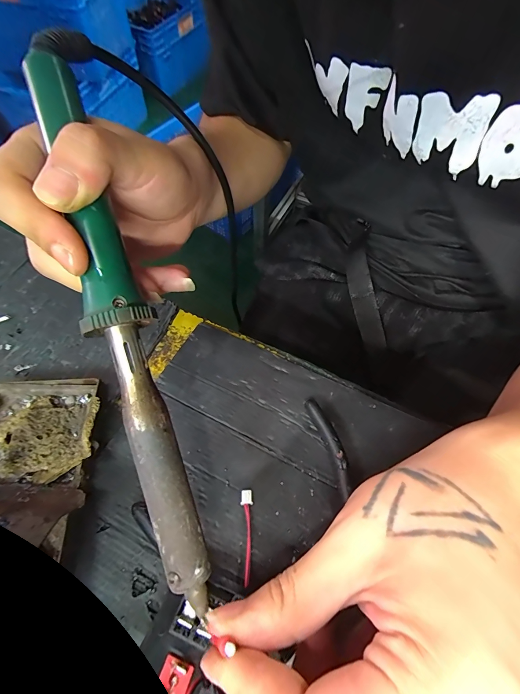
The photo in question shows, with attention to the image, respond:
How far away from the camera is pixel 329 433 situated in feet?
0.677

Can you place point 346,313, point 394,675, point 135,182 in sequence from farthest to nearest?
point 346,313
point 135,182
point 394,675

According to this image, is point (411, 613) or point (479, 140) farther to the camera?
point (479, 140)

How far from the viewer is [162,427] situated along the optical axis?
0.143 metres

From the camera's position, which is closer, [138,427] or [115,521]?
[138,427]

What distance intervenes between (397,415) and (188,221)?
0.641 feet

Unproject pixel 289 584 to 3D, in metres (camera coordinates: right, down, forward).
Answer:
(0.011, 0.086, 0.115)

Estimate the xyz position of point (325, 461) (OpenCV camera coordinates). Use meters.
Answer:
(0.043, 0.075, 0.208)

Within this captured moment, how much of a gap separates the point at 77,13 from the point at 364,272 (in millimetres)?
1320

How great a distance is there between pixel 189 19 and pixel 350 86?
1917 mm

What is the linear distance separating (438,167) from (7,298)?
0.353m

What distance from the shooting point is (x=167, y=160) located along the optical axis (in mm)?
164

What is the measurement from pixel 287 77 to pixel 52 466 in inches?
12.97

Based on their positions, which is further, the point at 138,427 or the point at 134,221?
the point at 134,221

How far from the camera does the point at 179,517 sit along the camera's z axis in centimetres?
14.0

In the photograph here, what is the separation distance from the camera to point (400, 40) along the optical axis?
18.4cm

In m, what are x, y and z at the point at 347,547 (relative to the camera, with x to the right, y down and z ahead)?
(0.031, 0.070, 0.111)

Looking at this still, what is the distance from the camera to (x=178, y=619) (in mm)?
148

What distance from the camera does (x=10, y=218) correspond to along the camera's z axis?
0.430ft

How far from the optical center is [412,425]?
21.9cm

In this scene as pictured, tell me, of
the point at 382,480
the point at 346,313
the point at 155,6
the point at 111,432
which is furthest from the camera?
the point at 155,6

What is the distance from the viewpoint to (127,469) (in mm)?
207

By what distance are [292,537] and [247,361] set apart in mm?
118
